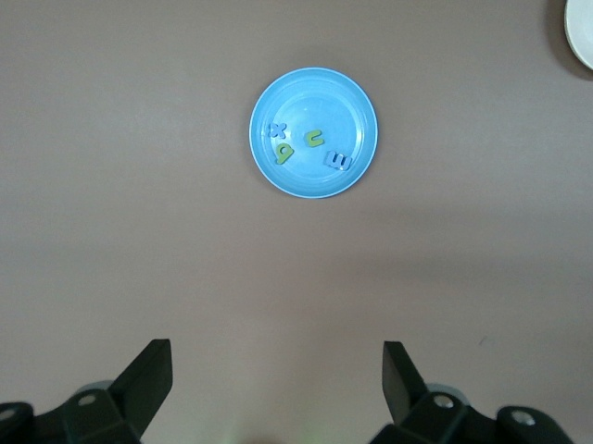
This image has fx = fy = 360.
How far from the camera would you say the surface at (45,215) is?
Depth: 24.2 inches.
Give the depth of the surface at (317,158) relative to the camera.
About 23.1 inches from the camera.
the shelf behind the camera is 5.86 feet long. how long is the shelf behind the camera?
5.86 feet
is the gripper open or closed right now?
it's open, with a wide gap between the two fingers.
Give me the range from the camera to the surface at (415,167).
I'd estimate 23.2 inches.
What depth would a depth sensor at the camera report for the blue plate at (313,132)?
Its depth is about 22.7 inches.
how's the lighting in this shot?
it's soft and a bit dim, with faint shadows on the surface.
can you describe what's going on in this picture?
a blue plate with a few small blue and green letters on it sits on a plain, light greyish-beige surface. part of a white round item peeks in at the top right corner. two black gripper fingers reach in from the bottom corners.
